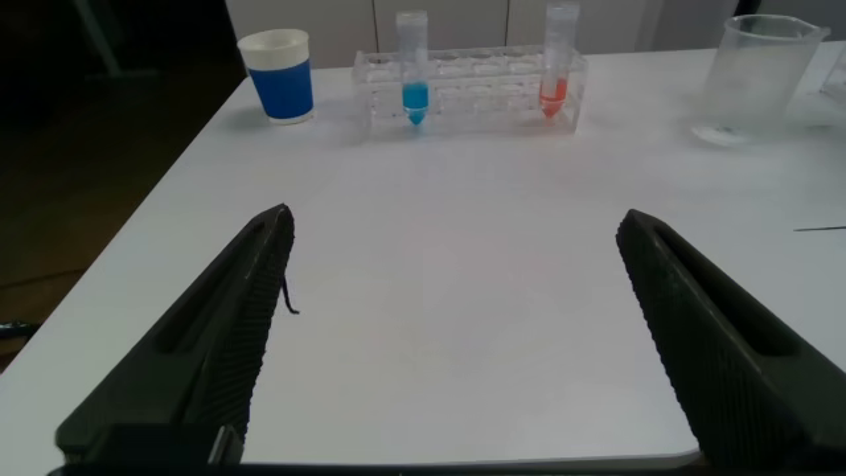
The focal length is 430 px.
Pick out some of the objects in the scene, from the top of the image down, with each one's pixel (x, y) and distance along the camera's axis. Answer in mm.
1. tube with red liquid: [562, 17], 403 mm
2. tube with blue liquid: [411, 27], 416 mm
3. blue and white paper cup: [276, 61], 461 mm
4. clear plastic beaker: [758, 66], 381 mm
5. clear plastic tube rack: [489, 89], 453 mm

